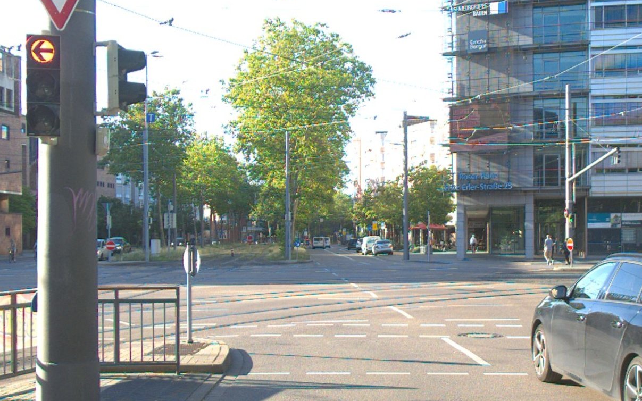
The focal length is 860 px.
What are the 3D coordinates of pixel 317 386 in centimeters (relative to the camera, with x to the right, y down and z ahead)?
(-3, 189, 910)

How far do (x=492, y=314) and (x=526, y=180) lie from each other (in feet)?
151

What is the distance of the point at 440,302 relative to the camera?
21114mm

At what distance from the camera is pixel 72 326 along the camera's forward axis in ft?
24.2

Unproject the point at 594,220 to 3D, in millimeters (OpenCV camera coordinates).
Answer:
(19992, 1365, 61626)

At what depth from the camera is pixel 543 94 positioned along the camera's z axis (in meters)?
62.3

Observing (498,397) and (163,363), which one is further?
(163,363)

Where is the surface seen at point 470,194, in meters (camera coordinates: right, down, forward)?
(11.27, -0.41, 63.95)

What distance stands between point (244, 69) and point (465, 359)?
206ft

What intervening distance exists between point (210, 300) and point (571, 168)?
42.7 m

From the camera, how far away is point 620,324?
7.24 m

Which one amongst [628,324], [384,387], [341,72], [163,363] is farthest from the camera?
[341,72]

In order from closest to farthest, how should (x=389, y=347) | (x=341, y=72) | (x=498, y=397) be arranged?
(x=498, y=397), (x=389, y=347), (x=341, y=72)

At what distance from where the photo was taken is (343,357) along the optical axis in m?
11.5

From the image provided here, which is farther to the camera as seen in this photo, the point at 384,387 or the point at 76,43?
the point at 384,387

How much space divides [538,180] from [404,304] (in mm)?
42407

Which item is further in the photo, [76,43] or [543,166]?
[543,166]

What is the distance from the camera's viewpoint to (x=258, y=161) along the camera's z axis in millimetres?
73757

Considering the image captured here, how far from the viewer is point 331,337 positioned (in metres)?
13.7

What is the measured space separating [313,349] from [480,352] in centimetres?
237

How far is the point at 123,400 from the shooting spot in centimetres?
828

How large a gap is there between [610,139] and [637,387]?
55706 millimetres

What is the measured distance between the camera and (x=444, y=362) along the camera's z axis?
10958 millimetres
